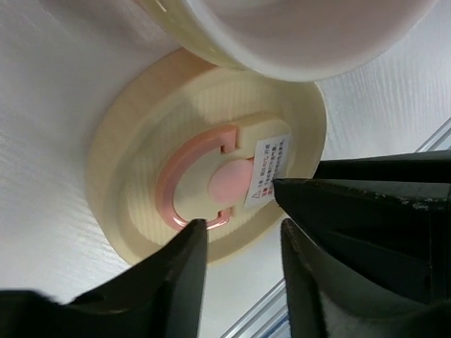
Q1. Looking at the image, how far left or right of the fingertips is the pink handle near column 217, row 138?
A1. Left: 0.010 meters

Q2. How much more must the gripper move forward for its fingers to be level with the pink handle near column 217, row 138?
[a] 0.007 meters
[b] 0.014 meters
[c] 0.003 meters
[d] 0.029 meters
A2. [d] 0.029 meters

